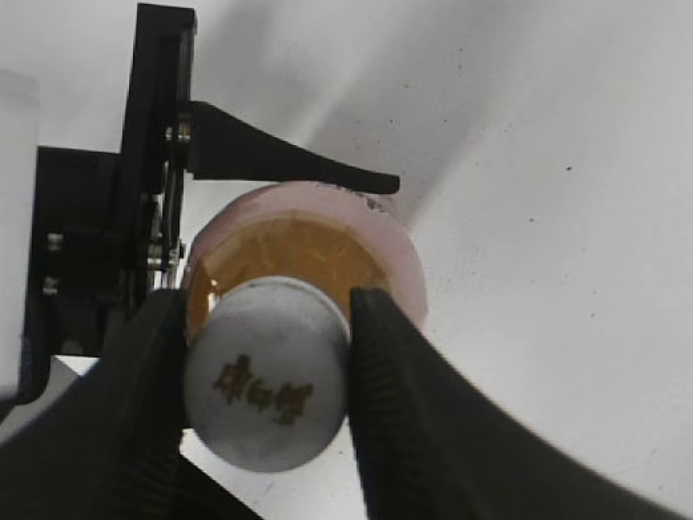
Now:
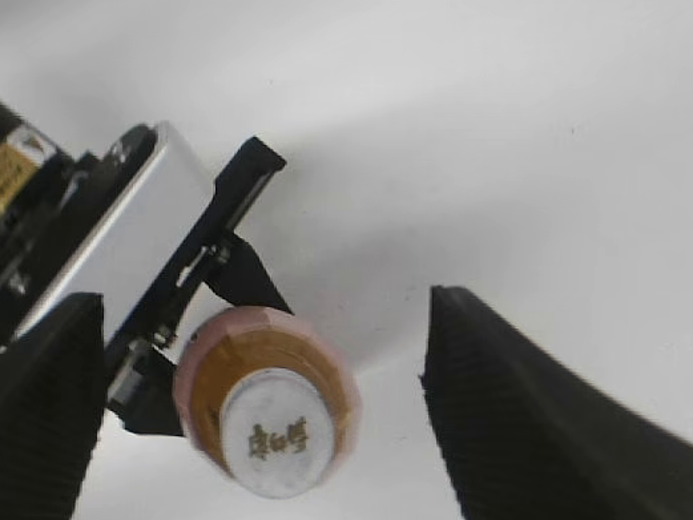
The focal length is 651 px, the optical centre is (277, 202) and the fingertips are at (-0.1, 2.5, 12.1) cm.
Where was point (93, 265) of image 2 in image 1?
out of view
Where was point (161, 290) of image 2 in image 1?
[128, 219]
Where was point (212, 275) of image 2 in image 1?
[181, 160]
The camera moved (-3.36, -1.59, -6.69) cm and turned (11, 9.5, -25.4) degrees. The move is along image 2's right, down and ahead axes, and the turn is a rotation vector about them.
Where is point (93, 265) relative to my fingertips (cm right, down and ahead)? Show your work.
In image 1: out of view, so can't triangulate
Depth by eye ≈ 18.5 cm
Right of the camera = (x − centre x) × depth ÷ focal length = (93 − 277) × 18.5 ÷ 651 = -5.2 cm
Down from the camera = (y − centre y) × depth ÷ focal length = (265 − 202) × 18.5 ÷ 651 = 1.8 cm
From the fingertips = (right, down, depth) − fingertips = (-5.2, 1.8, 18.5) − (-0.1, 2.5, 12.1) = (-5.1, -0.7, 6.4) cm
Is that point where the fingertips would close? no
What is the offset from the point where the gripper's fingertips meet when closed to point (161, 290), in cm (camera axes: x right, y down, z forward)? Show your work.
In image 1: (128, 219)
Lens distortion: small
With the camera's turn undone = (128, 219) rotated by (-11, -9.5, 25.4) degrees = (-11, 251)
Parallax in x = -11 − 161 = -172 px
Pixels from centre = -11 − 277 = -288 px
Depth = (focal length × move right − pixels from centre × move ahead) ÷ parallax = (651 × (-3.36) − (-288) × (-6.69)) ÷ (-172) = (-2187.36 − 1926.72) ÷ (-172) = -4114.08 ÷ (-172) = 23.9 cm
Right of the camera = (x − centre x) × depth ÷ focal length = (161 − 277) × 23.9 ÷ 651 = -4.3 cm
Down from the camera = (y − centre y) × depth ÷ focal length = (290 − 202) × 23.9 ÷ 651 = 3.2 cm
From the fingertips = (right, down, depth) − fingertips = (-4.3, 3.2, 23.9) − (-0.1, 2.5, 12.1) = (-4.2, 0.7, 11.8) cm
Is that point where the fingertips would close? no
